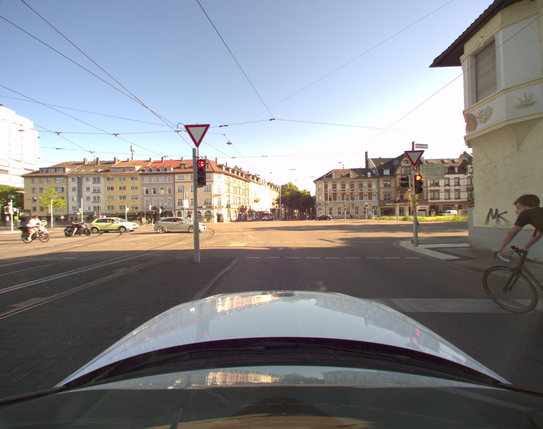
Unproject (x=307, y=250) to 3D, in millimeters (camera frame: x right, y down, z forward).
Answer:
(1324, 1496, 8257)

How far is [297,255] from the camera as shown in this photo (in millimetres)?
7406

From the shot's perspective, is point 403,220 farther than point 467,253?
Yes

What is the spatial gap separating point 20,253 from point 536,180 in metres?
18.5

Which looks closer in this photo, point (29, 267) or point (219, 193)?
point (29, 267)

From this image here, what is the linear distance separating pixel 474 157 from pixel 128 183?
234 ft

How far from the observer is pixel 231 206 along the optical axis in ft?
209

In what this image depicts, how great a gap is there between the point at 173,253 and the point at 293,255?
4517 mm

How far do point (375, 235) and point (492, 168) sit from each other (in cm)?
712

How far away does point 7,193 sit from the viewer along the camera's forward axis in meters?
64.8

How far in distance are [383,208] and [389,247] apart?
60585mm

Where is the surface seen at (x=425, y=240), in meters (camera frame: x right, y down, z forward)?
(7.57, 1.36, 10.22)

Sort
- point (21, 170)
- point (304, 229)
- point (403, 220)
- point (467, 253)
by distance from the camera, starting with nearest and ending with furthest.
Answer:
point (467, 253), point (304, 229), point (403, 220), point (21, 170)

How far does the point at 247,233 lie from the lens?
1556 centimetres

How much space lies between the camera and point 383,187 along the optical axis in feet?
188

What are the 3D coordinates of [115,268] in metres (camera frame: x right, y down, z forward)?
(-4.49, 1.52, 5.72)

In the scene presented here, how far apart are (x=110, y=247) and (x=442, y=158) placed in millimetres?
77933

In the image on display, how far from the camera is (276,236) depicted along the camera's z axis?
13.5 meters

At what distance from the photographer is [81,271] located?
18.0 feet

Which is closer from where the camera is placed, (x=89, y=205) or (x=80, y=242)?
(x=80, y=242)

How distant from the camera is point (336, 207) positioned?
188ft

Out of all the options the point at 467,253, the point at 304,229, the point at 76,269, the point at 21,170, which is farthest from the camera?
the point at 21,170

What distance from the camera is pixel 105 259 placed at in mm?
7001
